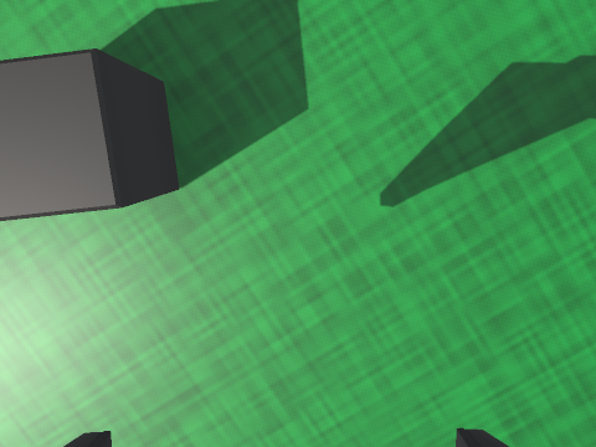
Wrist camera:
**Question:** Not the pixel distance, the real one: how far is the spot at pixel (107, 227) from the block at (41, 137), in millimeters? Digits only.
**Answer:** 74

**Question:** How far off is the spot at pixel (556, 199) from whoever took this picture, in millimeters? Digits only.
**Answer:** 193

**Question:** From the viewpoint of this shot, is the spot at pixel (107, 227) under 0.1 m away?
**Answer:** No

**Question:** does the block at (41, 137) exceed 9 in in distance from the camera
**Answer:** No

